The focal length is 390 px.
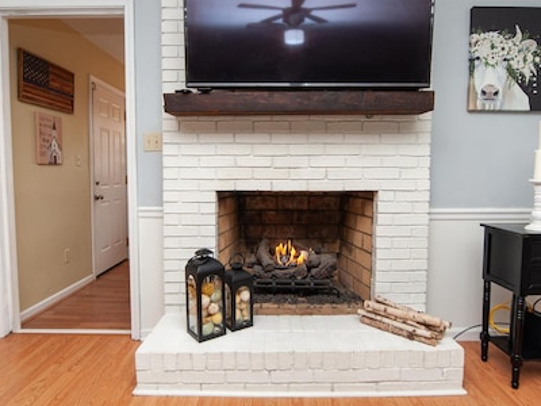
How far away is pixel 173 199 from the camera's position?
6.99ft

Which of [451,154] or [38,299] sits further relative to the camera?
[38,299]

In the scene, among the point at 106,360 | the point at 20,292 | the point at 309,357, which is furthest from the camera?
the point at 20,292

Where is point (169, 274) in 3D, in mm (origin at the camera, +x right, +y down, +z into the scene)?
(-556, 394, 2187)

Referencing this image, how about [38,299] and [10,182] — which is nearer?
[10,182]

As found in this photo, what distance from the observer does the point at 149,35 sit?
2229 millimetres

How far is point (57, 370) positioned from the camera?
207cm

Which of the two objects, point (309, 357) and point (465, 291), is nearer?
point (309, 357)

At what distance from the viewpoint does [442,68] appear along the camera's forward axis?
7.09 feet

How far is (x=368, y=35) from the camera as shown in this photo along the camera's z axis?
1.87 metres

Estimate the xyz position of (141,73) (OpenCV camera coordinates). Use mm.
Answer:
(-740, -747, 2244)

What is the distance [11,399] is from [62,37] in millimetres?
2677

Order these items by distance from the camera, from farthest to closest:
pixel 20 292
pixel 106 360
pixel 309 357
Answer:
pixel 20 292
pixel 106 360
pixel 309 357

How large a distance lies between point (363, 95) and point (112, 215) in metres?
3.25

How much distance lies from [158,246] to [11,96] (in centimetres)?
143

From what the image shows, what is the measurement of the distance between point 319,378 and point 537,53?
2.13m

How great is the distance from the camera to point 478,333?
7.58 feet

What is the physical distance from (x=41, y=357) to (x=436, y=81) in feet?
8.86

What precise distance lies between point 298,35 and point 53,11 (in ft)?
4.88

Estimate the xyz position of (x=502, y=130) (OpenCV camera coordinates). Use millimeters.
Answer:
(1357, -423, 2189)

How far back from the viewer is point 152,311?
239 cm

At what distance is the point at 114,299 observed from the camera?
3.19 m

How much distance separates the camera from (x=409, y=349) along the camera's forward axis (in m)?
1.78
